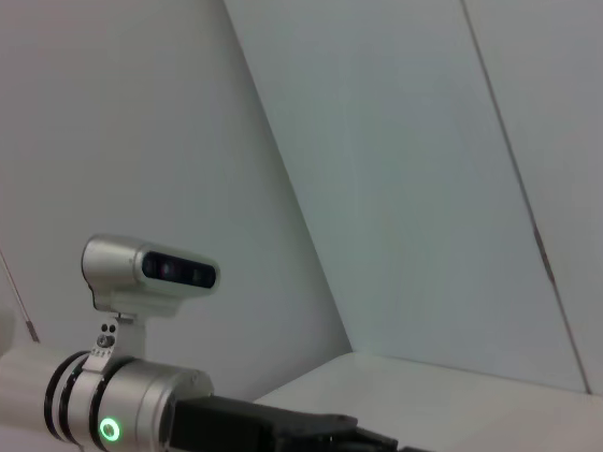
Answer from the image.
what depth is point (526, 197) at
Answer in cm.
approx. 55.6 centimetres
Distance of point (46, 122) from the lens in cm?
approx. 75.3 centimetres
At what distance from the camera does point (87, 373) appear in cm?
approx. 36.4 centimetres
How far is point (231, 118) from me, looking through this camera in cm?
approx. 84.5 centimetres
